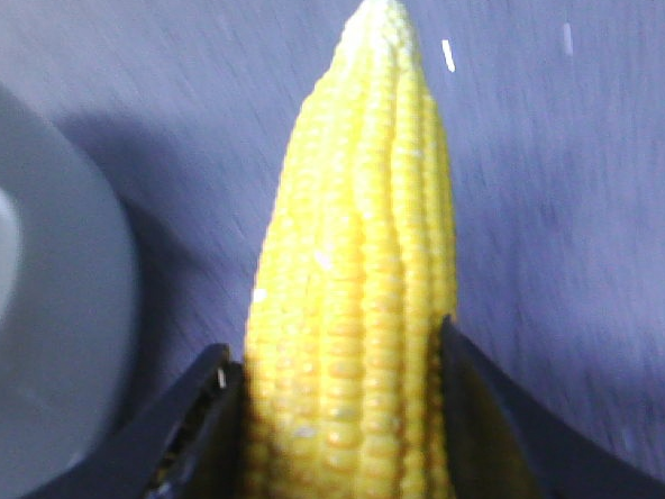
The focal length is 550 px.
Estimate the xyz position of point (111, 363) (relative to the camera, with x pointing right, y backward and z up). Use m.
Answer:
(-0.093, -0.234, -0.048)

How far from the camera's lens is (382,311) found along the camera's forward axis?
3.81 inches

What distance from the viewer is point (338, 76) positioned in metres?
0.130

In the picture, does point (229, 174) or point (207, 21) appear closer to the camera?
point (229, 174)

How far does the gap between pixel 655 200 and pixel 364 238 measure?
194mm

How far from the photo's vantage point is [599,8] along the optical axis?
29.3 centimetres

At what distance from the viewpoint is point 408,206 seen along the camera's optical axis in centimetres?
11.1

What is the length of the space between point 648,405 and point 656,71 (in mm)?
159

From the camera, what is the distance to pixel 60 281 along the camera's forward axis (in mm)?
204

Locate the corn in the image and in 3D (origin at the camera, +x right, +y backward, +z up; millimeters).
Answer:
[358, 278], at (5, -99, -5)

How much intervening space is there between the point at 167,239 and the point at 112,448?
0.246m

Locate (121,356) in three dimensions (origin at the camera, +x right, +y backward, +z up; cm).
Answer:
(-9.1, -24.1, -4.6)

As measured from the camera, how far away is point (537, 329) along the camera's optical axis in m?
0.234

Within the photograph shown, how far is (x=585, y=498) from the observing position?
62mm

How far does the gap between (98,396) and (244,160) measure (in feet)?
0.493

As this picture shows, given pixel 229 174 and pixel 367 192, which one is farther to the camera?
pixel 229 174

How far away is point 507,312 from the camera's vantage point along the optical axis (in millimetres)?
240

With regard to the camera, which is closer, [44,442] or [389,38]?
[389,38]
